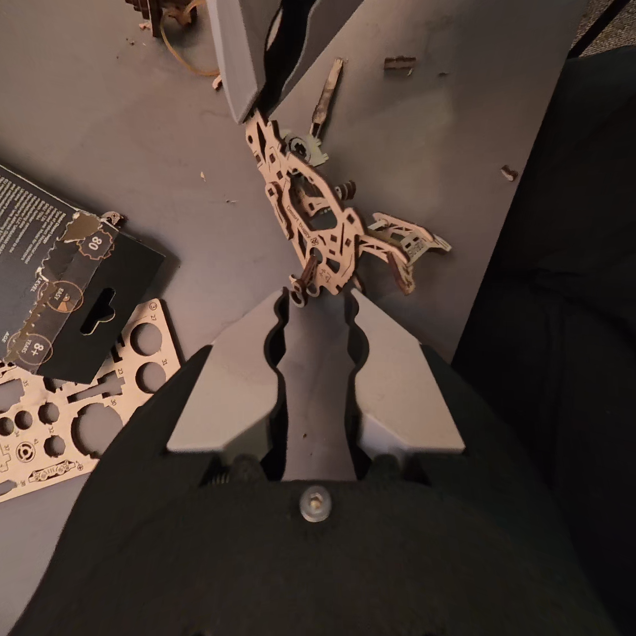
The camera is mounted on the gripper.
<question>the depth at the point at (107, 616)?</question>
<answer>about 1.5 inches</answer>
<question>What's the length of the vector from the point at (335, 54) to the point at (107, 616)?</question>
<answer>about 9.9 inches</answer>
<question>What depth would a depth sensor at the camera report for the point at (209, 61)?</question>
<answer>about 6.9 inches</answer>
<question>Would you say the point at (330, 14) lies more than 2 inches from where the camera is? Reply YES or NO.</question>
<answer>YES</answer>
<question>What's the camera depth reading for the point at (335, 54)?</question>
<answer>about 6.7 inches</answer>
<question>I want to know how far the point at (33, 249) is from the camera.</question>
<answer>about 5.8 inches</answer>
